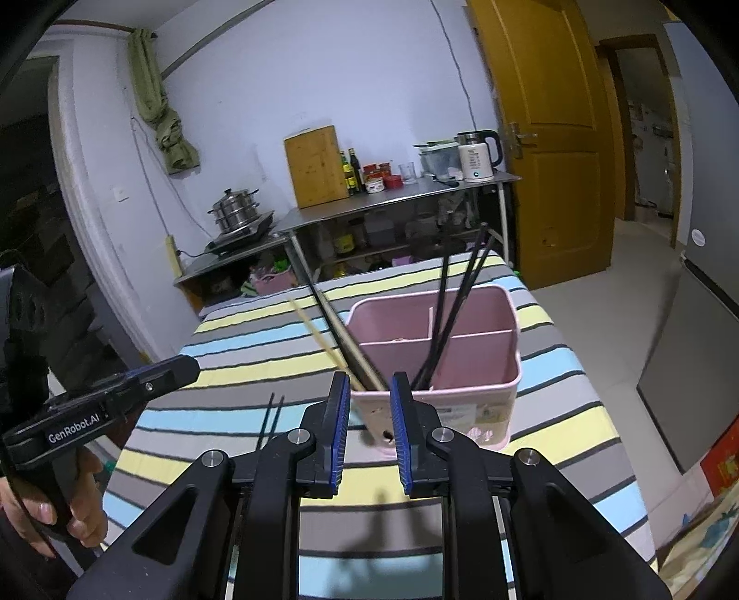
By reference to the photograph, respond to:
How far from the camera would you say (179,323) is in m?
1.32

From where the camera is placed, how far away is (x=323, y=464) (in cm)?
7.1

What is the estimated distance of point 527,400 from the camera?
276 mm

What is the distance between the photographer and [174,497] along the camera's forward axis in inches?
1.89

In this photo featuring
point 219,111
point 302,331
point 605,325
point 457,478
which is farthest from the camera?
point 219,111

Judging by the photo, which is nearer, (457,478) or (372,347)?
(457,478)

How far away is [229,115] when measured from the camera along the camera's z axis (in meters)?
1.28

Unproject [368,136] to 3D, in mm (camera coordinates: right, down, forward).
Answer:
(9, -985, 1404)

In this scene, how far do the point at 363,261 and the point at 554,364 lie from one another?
1.49 meters

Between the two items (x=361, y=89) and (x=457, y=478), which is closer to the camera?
(x=457, y=478)

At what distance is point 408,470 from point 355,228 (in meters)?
1.60

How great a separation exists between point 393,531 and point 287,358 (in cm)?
33.0

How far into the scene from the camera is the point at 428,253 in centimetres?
139.1

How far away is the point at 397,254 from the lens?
5.289 ft

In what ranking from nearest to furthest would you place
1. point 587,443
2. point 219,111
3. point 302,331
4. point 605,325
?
1. point 587,443
2. point 302,331
3. point 605,325
4. point 219,111

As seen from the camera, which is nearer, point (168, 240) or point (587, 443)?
point (587, 443)

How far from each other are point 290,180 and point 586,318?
6.159 feet

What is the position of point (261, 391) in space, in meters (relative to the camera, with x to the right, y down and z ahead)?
(-0.167, 0.129, 0.414)

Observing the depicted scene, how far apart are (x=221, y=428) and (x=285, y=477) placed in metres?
0.39

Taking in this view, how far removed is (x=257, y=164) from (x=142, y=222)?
2.508ft

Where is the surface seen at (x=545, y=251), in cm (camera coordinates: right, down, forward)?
(103.9, -33.6, 139.7)

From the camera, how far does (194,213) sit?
152.5 centimetres

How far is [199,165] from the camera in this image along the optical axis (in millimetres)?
1422
